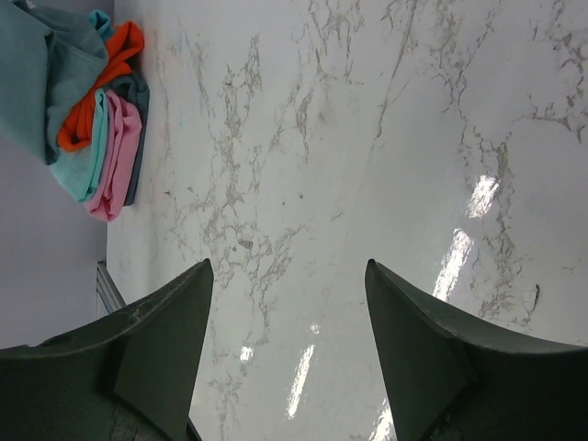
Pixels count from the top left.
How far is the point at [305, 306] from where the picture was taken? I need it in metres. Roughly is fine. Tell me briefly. Looks like 0.29 m.
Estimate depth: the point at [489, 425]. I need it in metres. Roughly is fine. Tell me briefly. The point at [489, 425] sits about 0.06 m away.
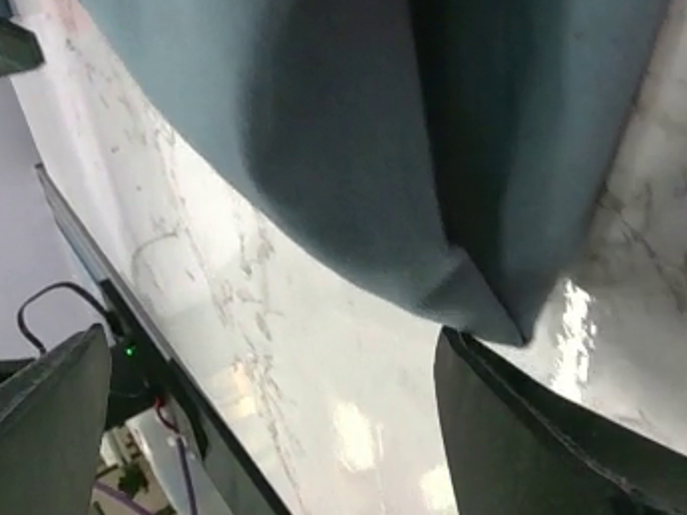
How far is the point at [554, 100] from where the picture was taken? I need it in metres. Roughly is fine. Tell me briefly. Looks like 0.12 m.
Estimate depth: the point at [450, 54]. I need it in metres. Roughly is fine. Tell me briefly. The point at [450, 54] sits about 0.13 m away.
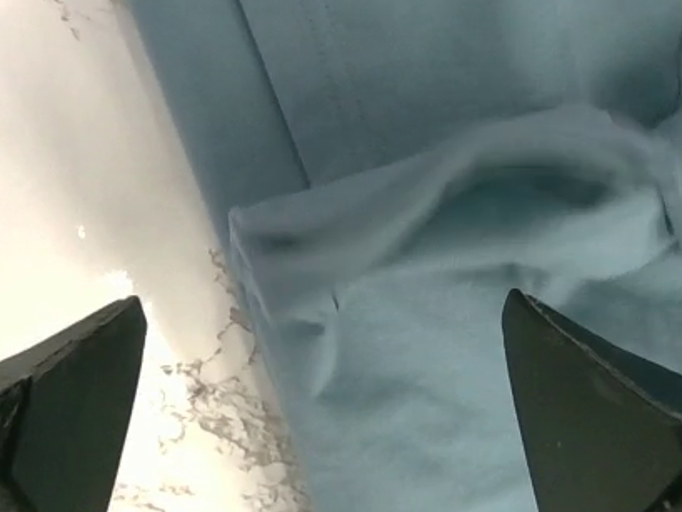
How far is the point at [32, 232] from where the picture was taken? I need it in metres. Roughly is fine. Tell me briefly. Looks like 0.20 m.
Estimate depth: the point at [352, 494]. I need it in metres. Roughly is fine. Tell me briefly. The point at [352, 494] sits about 0.24 m away.
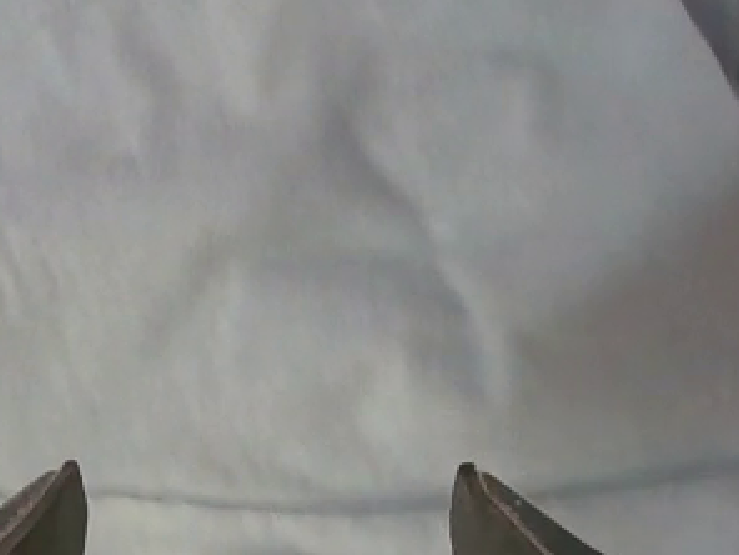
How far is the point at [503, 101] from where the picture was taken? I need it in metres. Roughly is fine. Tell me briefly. Looks like 0.22 m.
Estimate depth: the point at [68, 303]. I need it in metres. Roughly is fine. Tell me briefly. The point at [68, 303] sits about 0.26 m away.
